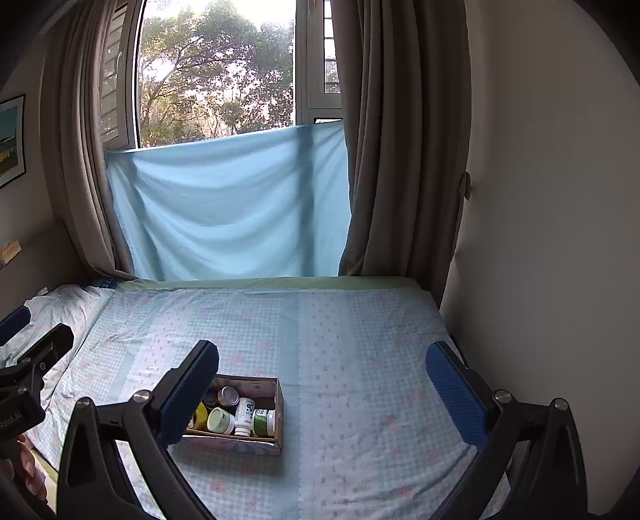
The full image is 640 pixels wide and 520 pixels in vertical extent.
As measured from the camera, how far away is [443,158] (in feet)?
2.60

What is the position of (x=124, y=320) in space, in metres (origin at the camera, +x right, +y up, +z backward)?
(-0.854, -0.203, -0.804)

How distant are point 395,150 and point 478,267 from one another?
533 mm

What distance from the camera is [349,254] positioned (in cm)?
106.1

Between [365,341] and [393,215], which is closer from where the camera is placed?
[365,341]

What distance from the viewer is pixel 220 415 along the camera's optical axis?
19.38 inches

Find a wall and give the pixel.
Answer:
(540, 240)

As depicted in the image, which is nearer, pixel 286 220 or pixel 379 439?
pixel 379 439

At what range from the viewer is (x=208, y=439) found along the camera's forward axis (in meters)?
0.43

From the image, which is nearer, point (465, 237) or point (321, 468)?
point (321, 468)

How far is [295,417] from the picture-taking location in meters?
0.56

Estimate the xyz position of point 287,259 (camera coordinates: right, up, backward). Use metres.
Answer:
(-0.167, 0.072, -1.260)

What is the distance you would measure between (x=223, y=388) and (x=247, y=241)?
0.80 meters

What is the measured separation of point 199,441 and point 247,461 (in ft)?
0.42

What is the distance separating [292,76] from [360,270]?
939 mm

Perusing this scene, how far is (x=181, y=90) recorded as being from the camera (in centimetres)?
78.1

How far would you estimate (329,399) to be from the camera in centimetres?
60.6

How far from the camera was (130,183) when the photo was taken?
95.4 centimetres
